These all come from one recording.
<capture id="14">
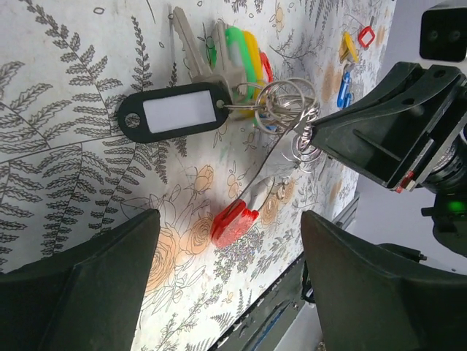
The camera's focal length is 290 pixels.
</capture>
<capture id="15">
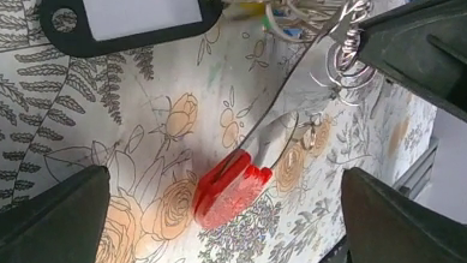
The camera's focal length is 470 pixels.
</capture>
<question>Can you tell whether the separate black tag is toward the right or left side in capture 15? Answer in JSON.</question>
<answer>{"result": "left"}</answer>
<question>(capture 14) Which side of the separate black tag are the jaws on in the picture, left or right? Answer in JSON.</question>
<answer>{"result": "right"}</answer>
